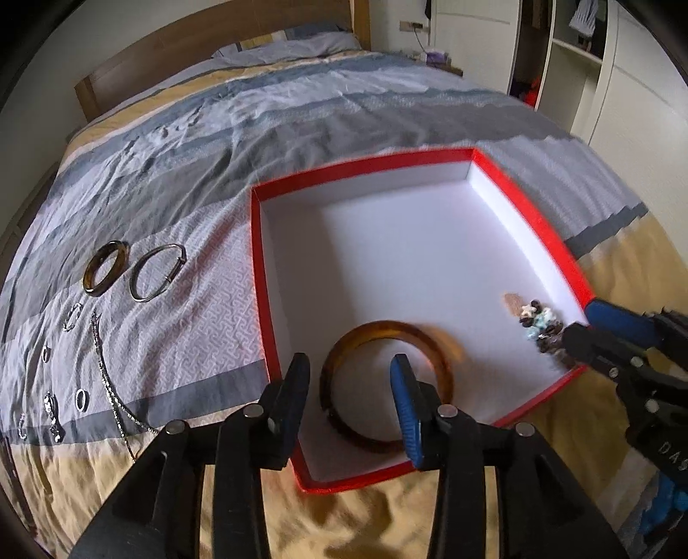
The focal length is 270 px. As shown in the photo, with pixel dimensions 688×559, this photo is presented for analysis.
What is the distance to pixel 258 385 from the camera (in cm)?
14.6

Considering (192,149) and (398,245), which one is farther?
(192,149)

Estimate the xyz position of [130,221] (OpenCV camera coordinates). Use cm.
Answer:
(-28.4, -9.2, 24.6)

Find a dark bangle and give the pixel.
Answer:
[105, 269]

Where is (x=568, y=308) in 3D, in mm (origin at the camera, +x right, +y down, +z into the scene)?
(163, 12, 148)

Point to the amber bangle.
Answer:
(387,387)

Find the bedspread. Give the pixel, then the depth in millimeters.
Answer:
[215, 142], 340 millimeters

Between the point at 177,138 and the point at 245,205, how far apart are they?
1.241 ft

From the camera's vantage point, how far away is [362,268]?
188 millimetres

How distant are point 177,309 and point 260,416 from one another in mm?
150

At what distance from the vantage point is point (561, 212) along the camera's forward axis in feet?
0.698

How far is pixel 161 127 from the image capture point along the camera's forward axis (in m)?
0.495

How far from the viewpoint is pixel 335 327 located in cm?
16.5

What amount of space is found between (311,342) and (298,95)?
1.770ft

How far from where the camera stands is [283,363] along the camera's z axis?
136 millimetres

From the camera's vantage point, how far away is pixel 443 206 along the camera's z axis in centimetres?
21.7

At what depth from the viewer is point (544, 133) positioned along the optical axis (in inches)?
12.67

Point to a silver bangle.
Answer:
[157, 273]

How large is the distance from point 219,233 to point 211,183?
101 millimetres

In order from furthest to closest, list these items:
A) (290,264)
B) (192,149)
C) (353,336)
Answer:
1. (192,149)
2. (290,264)
3. (353,336)

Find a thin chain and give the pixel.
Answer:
[105, 379]

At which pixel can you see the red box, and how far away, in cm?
[533,224], 16.7 cm
